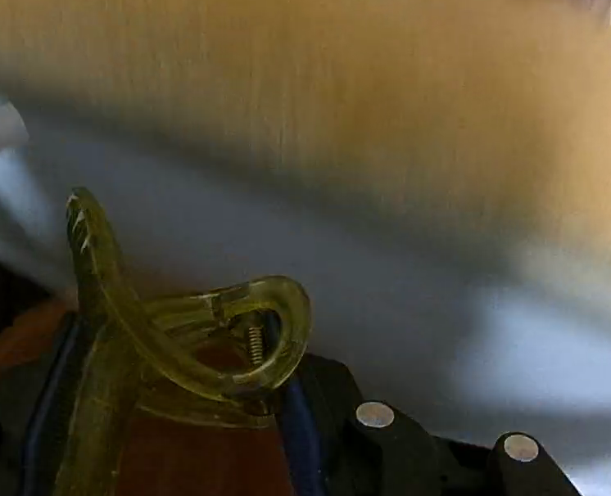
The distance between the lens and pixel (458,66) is 12.0 centimetres.
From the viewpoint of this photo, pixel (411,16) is 12.2 centimetres away.
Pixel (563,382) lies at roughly 25.2 centimetres from the camera.
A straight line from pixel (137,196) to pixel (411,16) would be 19.6 centimetres long.
